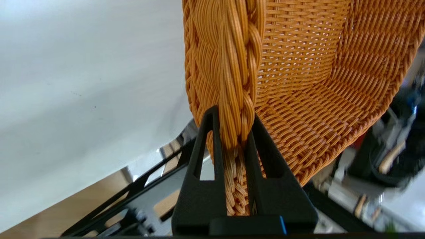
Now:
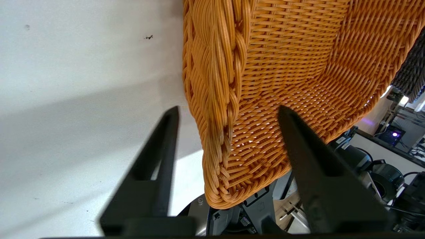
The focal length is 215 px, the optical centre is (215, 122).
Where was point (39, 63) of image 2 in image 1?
out of view
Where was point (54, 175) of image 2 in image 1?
[59, 63]
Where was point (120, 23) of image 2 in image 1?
out of view
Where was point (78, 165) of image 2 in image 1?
[77, 56]
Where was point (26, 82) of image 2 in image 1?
out of view
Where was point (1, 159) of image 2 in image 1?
[14, 38]
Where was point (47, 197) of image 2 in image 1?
[58, 85]
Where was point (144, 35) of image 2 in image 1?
out of view
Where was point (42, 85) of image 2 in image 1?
out of view
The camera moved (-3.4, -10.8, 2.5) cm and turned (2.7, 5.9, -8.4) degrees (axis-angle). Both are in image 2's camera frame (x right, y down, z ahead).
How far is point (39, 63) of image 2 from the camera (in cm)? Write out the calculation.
In image 1: out of view, so can't triangulate
Depth by eye ≈ 12.0 cm
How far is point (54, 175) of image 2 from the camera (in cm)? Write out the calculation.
In image 1: (59, 63)
Lens distortion: small
Without the rotation = (59, 63) rotated by (-2.7, -5.9, 8.4) degrees = (36, 44)
Disparity in y = 44 − 175 = -131 px
Pixels from centre = 44 − 122 = -78 px
Depth = (focal length × move down − pixels from centre × move ahead) ÷ disparity = (215 × (-10.8) − (-78) × 2.5) ÷ (-131) = (-2322 − (-195)) ÷ (-131) = -2127 ÷ (-131) = 16.2 cm
